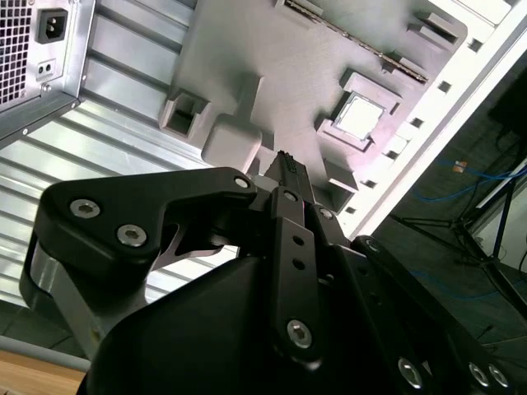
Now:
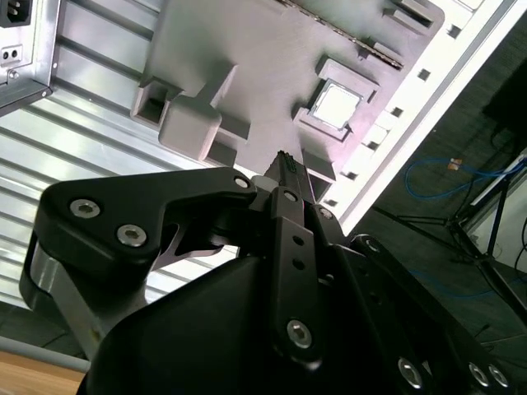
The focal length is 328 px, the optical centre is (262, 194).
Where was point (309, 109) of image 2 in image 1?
[332, 121]
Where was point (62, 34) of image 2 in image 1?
[93, 48]
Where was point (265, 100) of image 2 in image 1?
[289, 112]
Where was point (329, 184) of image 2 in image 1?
[352, 194]
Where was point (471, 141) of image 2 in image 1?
[476, 144]
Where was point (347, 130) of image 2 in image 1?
[369, 141]
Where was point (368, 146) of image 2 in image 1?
[388, 155]
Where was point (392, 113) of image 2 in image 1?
[412, 123]
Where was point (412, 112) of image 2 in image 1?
[433, 123]
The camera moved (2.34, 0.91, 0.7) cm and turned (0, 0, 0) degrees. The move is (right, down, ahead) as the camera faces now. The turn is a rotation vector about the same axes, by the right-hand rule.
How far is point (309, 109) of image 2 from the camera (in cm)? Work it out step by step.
Same point in image 1: (332, 121)
Lens distortion: small
Corrected for the turn = (332, 121) rotated by (0, 0, 0) degrees = (332, 121)
Parallax in x = 332 - 309 = 23 px
Pixels from centre = 332 - 262 = 70 px
Depth = (focal length × move right - pixels from centre × move ahead) / parallax = (328 × 2.34 - 70 × 0.7) / 23 = (767.52 - 49) / 23 = 718.52 / 23 = 31.2 cm
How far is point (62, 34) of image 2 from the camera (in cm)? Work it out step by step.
Same point in image 1: (93, 48)
Lens distortion: small
Corrected for the turn = (93, 48) rotated by (0, 0, 0) degrees = (93, 48)
Parallax in x = 93 - 62 = 31 px
Pixels from centre = 93 - 262 = -169 px
Depth = (focal length × move right - pixels from centre × move ahead) / parallax = (328 × 2.34 - (-169) × 0.7) / 31 = (767.52 - (-118.3)) / 31 = 885.82 / 31 = 28.6 cm
